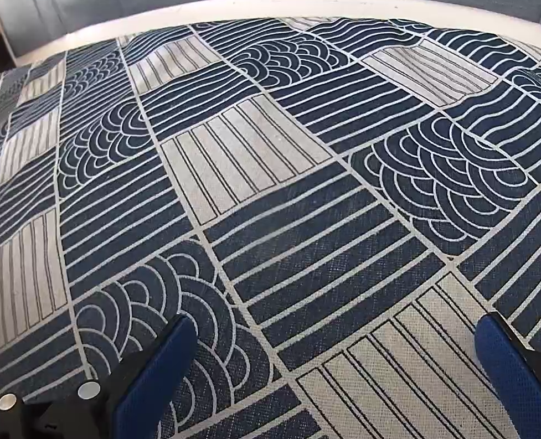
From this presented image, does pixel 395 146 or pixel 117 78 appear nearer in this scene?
pixel 395 146

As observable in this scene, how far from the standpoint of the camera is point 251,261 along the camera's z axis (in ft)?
0.443

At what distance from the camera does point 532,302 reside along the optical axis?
100mm

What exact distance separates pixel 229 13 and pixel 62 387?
0.365 metres

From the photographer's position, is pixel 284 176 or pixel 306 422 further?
pixel 284 176

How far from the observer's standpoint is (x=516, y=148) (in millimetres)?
147

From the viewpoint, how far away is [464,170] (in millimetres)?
145

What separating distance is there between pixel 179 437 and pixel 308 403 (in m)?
0.047

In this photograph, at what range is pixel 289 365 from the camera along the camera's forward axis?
10.8 cm

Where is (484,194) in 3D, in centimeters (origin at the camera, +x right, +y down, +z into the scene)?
(9.8, -1.2, 13.4)

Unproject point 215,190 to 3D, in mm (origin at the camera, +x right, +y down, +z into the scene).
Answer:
(-26, -14, 162)

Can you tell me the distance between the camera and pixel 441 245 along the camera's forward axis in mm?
124

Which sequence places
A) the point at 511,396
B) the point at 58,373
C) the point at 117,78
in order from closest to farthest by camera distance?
the point at 511,396 → the point at 58,373 → the point at 117,78

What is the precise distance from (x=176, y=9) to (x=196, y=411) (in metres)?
0.438

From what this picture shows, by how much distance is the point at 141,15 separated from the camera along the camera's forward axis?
39.0 cm

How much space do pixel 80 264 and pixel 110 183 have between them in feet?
0.171

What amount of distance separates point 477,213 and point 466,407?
3.28 inches

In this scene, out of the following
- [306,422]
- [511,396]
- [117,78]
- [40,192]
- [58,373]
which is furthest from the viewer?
[117,78]

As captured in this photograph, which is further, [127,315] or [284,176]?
[284,176]

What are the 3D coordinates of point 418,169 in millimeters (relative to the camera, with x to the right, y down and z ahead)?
(70, -24, 150)

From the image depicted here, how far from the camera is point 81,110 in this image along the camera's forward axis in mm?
248

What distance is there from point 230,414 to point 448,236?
10.8 cm

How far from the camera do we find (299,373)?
10.6 centimetres
